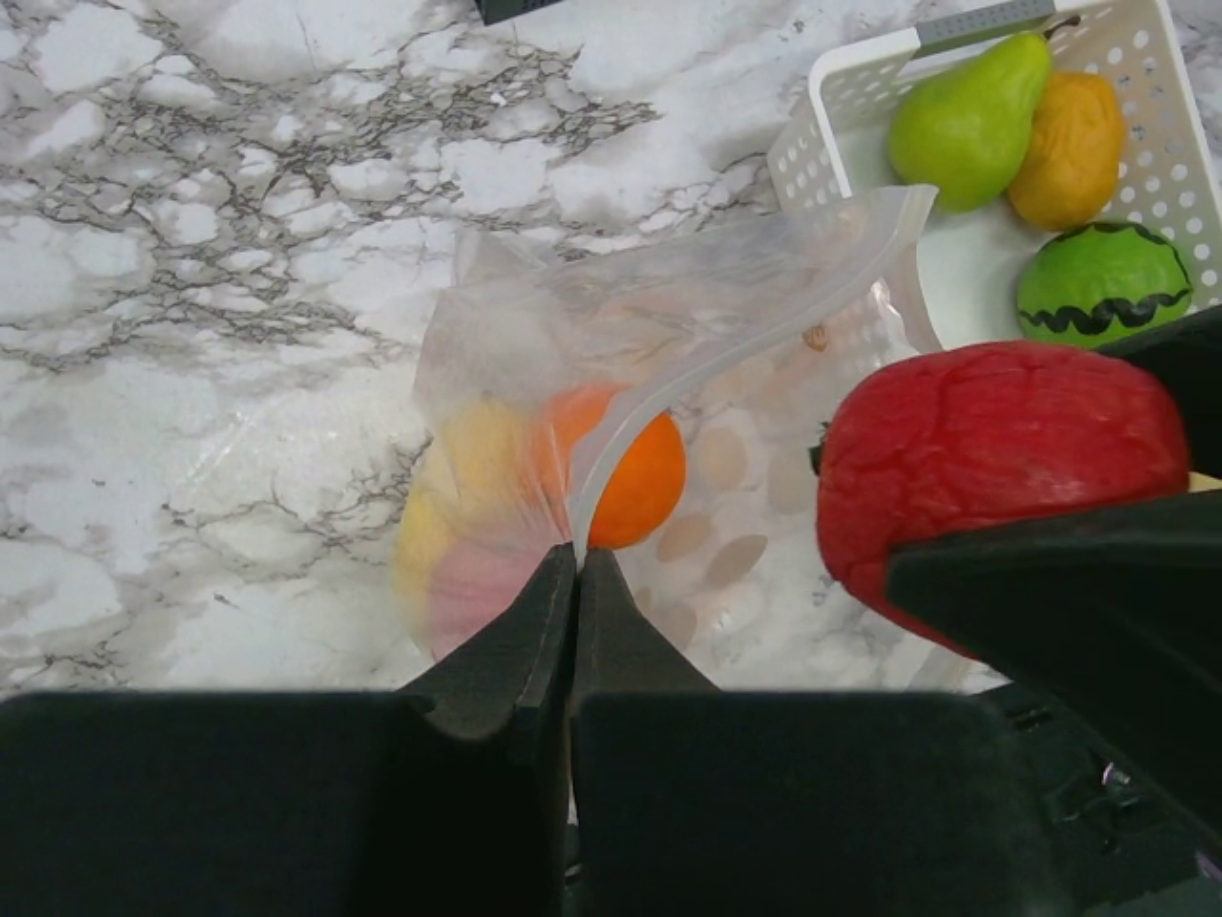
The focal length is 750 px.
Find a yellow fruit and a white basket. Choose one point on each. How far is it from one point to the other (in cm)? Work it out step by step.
Yellow fruit: at (1062, 186), depth: about 41.1 cm
White basket: at (829, 153), depth: about 35.4 cm
Difference in the image plane: about 14.6 cm
Depth difference = 41.1 - 35.4 = 5.7 cm
Total distance = sqrt(difference in the image plane^2 + depth difference^2) = sqrt(14.6^2 + 5.7^2) = 15.7 cm
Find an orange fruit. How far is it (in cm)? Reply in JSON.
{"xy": [638, 501], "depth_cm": 32.7}
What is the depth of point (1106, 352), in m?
0.151
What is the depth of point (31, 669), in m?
0.367
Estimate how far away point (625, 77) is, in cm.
42.1
